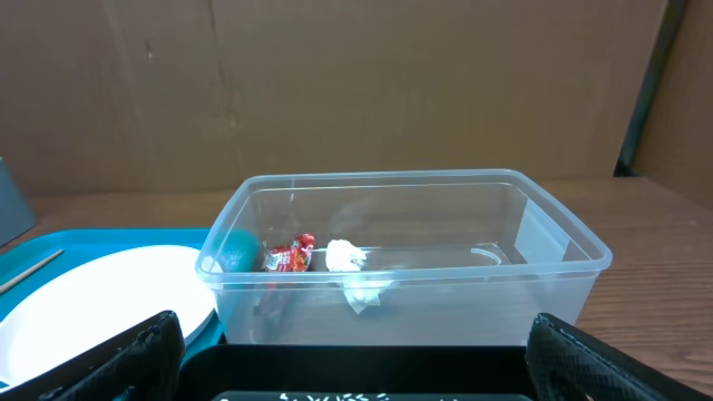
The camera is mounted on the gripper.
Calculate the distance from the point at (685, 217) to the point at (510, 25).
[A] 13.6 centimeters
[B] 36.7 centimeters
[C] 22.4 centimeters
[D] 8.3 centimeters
[B]
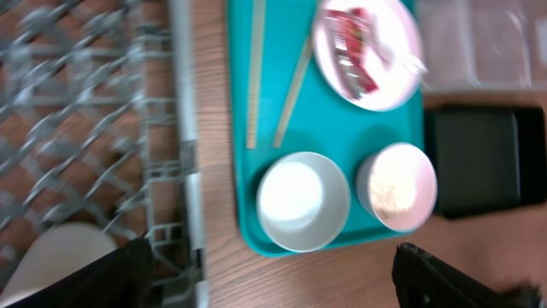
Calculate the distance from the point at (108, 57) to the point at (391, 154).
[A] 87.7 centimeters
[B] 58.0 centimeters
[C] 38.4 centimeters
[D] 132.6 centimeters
[C]
